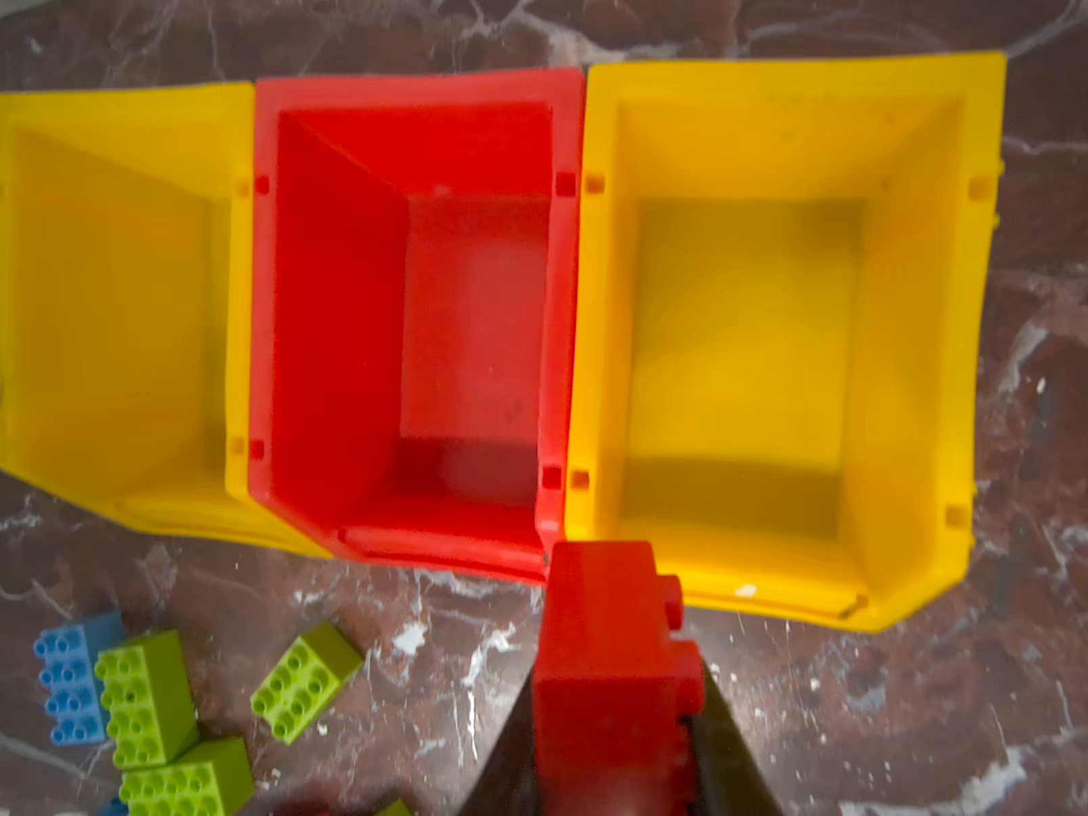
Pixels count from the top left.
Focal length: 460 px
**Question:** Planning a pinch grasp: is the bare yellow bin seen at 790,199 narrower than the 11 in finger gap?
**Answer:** Yes.

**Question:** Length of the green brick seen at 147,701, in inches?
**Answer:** Around 2.7 in.

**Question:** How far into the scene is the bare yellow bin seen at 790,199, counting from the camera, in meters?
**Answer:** Around 0.204 m.

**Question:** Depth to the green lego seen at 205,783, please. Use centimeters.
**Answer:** Around 25.1 cm.

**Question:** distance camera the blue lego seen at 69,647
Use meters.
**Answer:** Around 0.262 m.

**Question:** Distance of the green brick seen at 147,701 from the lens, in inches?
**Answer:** Around 10.2 in.

